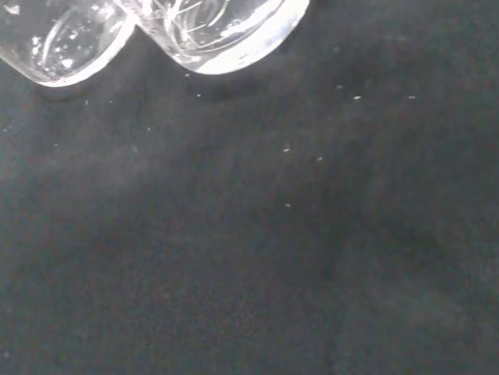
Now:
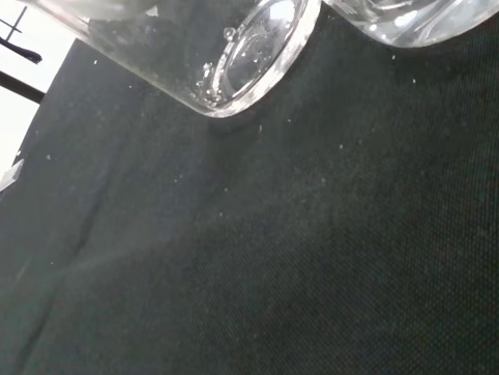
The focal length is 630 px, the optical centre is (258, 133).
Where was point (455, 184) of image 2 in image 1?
[215, 164]
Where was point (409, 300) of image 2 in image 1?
[185, 225]
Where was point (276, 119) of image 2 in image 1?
[100, 98]
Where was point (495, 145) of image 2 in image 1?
[238, 145]
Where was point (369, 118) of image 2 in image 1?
[168, 113]
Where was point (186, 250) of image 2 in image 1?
[22, 186]
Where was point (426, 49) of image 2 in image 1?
[207, 76]
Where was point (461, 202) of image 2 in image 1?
[218, 174]
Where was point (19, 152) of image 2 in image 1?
out of view
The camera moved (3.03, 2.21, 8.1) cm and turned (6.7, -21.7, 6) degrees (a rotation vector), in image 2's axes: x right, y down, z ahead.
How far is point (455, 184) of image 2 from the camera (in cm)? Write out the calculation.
In image 1: (215, 164)
Lens distortion: small
Without the rotation = (215, 164) rotated by (-6.7, 21.7, -6) degrees = (469, 234)
Shift in y = 234 - 184 = 50 px
Pixels from centre = 234 - 133 = 101 px
Depth = (focal length * move down - pixels from centre * move ahead) / shift = (630 * 2.21 - 101 * 8.1) / 50 = (1392.3 - 818.1) / 50 = 574.2 / 50 = 11.5 cm
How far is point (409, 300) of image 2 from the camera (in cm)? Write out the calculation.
In image 1: (185, 225)
Lens distortion: small
Without the rotation = (185, 225) rotated by (-6.7, 21.7, -6) degrees = (444, 301)
Shift in x = 444 - 409 = 35 px
Pixels from centre = 444 - 258 = 186 px
Depth = (focal length * move right - pixels from centre * move ahead) / shift = (630 * 3.03 - 186 * 8.1) / 35 = (1908.9 - 1506.6) / 35 = 402.3 / 35 = 11.5 cm
